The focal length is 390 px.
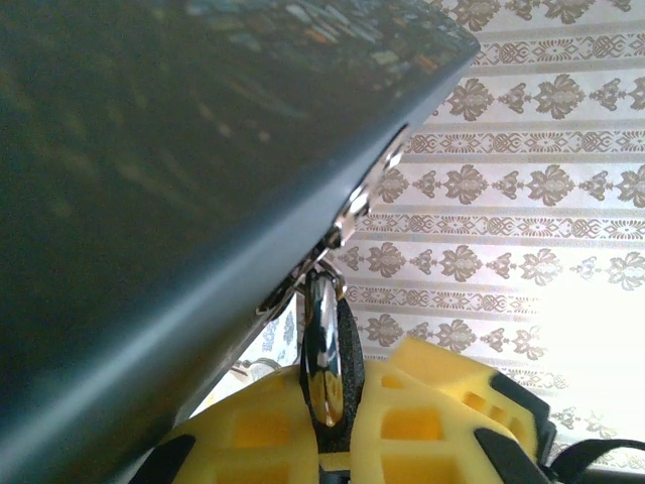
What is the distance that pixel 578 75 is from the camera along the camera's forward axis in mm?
613

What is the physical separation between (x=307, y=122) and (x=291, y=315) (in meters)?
0.65

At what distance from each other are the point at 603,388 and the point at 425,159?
516 mm

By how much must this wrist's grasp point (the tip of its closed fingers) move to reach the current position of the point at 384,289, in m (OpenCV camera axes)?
(0.110, 0.056, 0.656)

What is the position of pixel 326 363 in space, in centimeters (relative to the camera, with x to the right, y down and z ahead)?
(0.0, 2.1, 6.9)

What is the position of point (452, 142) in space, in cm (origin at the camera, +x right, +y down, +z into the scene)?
(21.7, -17.2, 67.4)

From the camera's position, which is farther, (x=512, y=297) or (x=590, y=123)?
(x=512, y=297)

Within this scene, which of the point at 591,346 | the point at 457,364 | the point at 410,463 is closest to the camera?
the point at 410,463

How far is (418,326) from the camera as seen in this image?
2.458 feet

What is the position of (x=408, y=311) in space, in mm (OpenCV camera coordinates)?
(157, 130, 747)

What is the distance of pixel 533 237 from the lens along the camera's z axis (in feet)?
2.21

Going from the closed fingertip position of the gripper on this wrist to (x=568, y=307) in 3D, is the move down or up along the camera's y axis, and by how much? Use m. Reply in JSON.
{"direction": "down", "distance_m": 0.078}

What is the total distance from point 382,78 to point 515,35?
0.68 m

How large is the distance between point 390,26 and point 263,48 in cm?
4.3

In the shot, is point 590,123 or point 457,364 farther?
point 590,123

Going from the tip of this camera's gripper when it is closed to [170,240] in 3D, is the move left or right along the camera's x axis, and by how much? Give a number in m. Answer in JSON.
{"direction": "left", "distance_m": 0.020}

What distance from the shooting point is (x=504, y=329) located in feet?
2.34

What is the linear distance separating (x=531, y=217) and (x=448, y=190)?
0.15 metres

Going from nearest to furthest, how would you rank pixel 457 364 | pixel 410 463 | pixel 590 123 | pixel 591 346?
pixel 410 463, pixel 457 364, pixel 590 123, pixel 591 346

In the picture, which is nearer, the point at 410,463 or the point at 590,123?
the point at 410,463

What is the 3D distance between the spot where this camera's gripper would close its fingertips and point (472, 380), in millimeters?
68

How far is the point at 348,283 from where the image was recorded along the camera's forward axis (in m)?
0.76

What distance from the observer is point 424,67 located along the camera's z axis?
3.71 inches

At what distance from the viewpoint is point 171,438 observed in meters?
0.06

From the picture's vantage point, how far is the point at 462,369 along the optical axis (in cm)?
14.0

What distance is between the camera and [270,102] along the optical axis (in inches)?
2.56

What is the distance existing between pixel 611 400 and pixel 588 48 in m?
0.60
